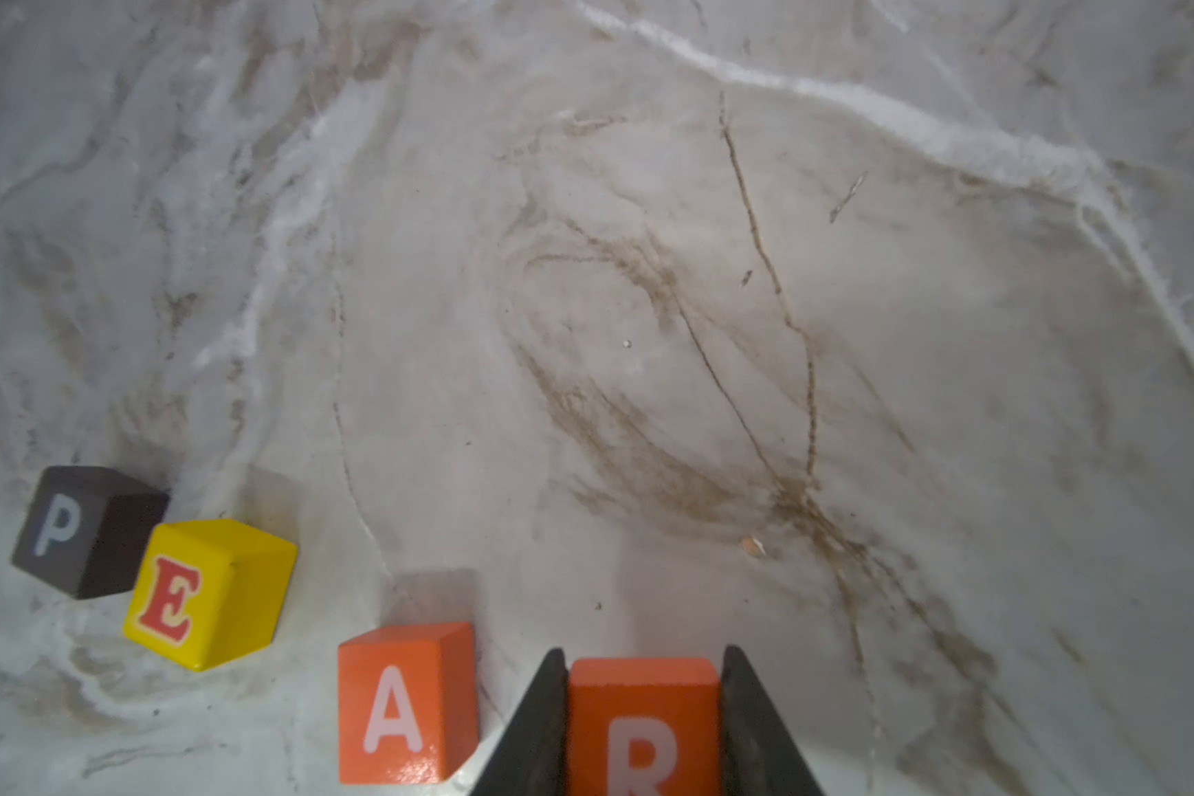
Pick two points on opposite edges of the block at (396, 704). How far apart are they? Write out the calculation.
True size ≈ 3.2 cm
Edge pixels: (338, 707), (476, 701)
Size in pixels = √((476 - 338)² + (707 - 701)²) = 138 px
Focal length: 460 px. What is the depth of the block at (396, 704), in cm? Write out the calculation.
Distance = focal length × true size / size in pixels = 460 × 3.2 / 138 = 10.7 cm
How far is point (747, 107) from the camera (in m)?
0.127
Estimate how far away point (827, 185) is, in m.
0.121
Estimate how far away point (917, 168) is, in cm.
11.7
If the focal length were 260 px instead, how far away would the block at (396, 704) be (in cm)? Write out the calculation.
Distance = focal length × true size / size in pixels = 260 × 3.2 / 138 = 6.0 cm
